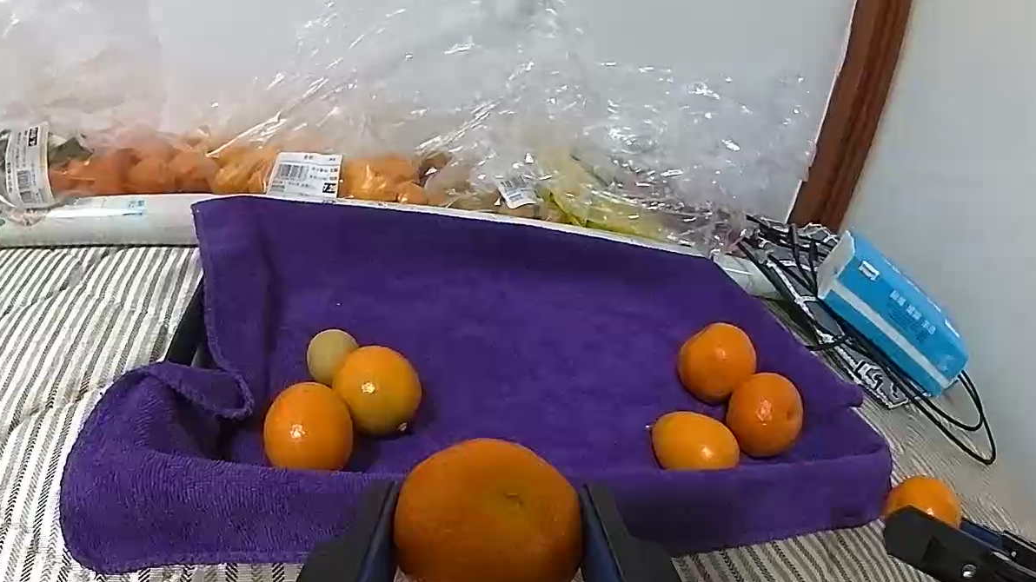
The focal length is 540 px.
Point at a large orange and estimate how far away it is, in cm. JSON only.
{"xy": [488, 531], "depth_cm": 9.7}
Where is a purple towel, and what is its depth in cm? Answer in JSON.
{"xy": [497, 314], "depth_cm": 30.2}
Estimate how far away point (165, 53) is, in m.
0.329
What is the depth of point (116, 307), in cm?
23.9
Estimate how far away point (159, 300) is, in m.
0.251
